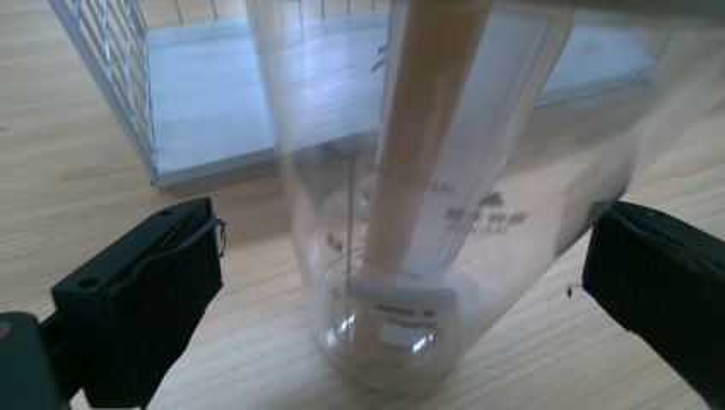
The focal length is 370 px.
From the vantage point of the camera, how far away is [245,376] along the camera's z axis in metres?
0.15

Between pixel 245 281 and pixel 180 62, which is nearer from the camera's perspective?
pixel 245 281

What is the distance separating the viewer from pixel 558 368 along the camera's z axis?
15.7 cm

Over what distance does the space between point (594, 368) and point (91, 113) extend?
1.015 feet

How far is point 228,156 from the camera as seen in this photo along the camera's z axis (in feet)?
0.68

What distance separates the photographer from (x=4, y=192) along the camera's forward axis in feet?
0.64

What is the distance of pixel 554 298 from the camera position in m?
0.18

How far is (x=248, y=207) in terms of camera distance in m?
0.20

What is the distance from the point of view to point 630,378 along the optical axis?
0.511 ft

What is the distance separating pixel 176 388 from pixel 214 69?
0.655ft

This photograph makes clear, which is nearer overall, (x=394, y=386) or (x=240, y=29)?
(x=394, y=386)

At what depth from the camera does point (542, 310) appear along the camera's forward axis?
0.17 m

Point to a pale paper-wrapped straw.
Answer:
(419, 163)

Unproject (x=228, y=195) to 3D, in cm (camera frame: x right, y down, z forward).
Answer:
(-7.3, -0.5, 20.2)

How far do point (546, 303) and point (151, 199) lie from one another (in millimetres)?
207

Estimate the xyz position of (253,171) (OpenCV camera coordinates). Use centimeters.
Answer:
(-6.3, -1.9, 21.3)

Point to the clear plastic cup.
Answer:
(445, 205)

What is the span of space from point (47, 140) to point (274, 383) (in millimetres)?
200

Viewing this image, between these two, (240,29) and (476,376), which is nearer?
(476,376)
